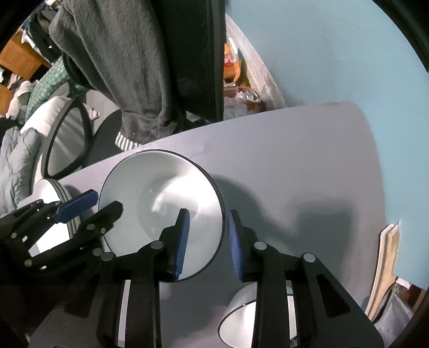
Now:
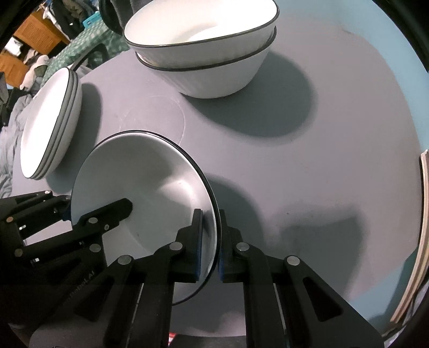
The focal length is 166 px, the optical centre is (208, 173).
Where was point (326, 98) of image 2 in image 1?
[290, 200]
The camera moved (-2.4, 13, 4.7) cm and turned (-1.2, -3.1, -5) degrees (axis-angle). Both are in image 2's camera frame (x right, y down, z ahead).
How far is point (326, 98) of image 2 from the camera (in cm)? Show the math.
Same point in image 1: (290, 200)
Lens distortion: too large to triangulate
Depth ≈ 14.5 cm
